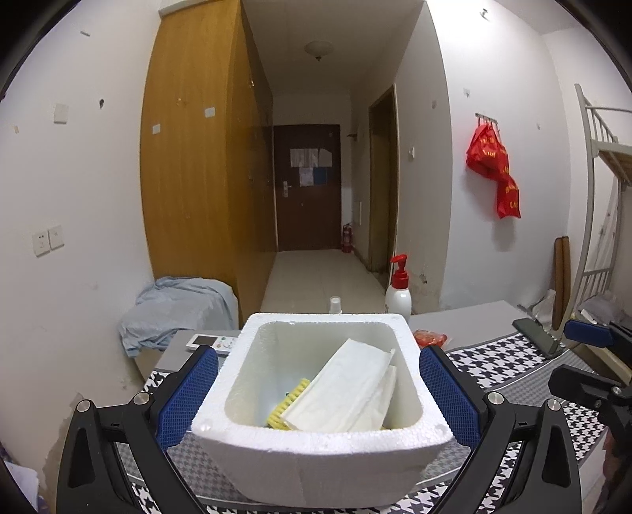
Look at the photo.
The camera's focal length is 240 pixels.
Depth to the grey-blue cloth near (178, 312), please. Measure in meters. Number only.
1.048
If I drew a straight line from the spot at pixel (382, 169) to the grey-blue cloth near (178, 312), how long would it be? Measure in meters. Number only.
2.478
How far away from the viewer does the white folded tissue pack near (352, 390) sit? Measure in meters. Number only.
0.208
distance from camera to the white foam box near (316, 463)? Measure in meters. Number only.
0.120
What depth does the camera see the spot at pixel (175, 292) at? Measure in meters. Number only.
1.224
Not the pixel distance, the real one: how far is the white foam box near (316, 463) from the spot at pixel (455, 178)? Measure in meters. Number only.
1.474
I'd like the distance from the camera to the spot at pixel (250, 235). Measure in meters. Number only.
1.851
